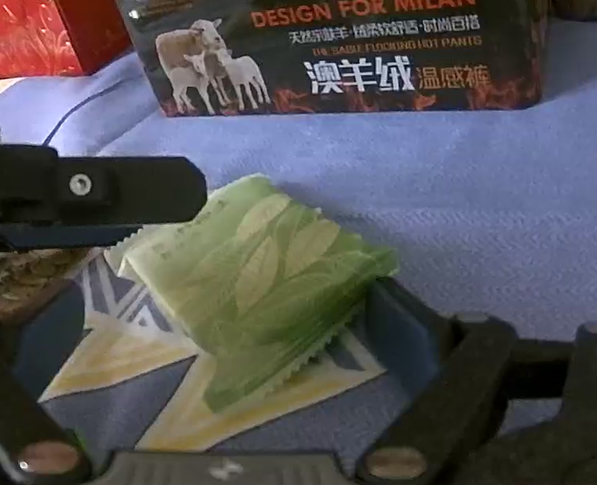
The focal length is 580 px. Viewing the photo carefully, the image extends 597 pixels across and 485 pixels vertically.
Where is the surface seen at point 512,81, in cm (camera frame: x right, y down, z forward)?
(8.7, -6.1, 21.8)

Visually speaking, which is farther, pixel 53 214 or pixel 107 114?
pixel 107 114

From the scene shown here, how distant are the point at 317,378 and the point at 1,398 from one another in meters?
0.099

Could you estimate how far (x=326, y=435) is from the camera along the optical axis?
0.465 ft

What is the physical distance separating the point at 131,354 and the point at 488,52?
17.1cm

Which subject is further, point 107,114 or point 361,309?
point 107,114

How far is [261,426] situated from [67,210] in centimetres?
7.4

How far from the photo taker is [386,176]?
0.702ft

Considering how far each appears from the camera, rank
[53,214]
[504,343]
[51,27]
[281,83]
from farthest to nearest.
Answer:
[51,27] → [281,83] → [53,214] → [504,343]

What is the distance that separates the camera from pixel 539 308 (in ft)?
0.490

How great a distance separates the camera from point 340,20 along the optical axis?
230mm

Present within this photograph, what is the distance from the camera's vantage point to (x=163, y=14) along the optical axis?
0.874 ft

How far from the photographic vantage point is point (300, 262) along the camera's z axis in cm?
15.0

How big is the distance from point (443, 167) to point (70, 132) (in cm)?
21.6

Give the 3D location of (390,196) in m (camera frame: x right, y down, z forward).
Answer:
(0.032, -0.015, 0.204)

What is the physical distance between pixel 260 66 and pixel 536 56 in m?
0.126

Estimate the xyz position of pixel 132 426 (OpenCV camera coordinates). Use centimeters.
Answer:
(-4.6, 5.4, 15.9)

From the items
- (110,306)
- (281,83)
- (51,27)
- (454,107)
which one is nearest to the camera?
(110,306)

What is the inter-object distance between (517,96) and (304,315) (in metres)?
0.136

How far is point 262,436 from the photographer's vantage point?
146 mm

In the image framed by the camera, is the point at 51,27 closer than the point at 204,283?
No

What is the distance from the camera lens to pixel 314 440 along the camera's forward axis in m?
0.141

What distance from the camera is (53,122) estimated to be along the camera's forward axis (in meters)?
0.343
